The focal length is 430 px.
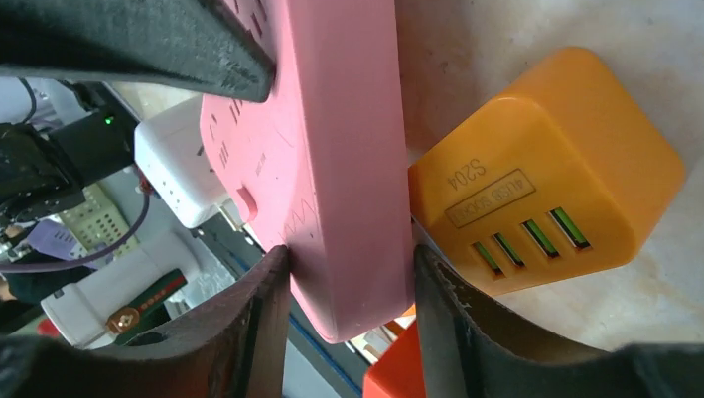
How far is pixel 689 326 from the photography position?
0.412 ft

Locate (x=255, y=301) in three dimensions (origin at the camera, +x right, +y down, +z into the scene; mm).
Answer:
(-21, 22, 95)

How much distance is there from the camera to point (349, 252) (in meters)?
0.12

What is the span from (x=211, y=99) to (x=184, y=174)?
0.273 feet

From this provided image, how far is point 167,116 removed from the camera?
255mm

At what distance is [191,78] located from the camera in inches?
4.13

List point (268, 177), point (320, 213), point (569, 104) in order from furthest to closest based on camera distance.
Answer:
point (268, 177) > point (320, 213) > point (569, 104)

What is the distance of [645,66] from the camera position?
3.82 inches

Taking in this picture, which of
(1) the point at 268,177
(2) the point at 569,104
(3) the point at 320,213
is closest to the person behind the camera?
(2) the point at 569,104

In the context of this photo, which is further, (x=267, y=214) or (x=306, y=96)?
(x=267, y=214)

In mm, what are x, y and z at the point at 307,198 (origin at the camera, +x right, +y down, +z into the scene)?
(-12, 0, 115)

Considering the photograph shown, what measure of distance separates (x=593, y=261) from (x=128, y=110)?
455mm

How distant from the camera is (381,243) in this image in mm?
122

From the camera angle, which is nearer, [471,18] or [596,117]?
[596,117]

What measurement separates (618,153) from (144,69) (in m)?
0.11

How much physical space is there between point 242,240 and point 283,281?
301 millimetres

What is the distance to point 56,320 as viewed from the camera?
0.48 metres

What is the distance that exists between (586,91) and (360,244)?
68 millimetres

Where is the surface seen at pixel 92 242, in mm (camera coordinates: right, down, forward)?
(-467, 79, 787)

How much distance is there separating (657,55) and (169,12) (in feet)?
0.36

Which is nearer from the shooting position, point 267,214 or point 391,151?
point 391,151

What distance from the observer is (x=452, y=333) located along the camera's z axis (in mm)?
77

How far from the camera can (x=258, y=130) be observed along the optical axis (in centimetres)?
13.3
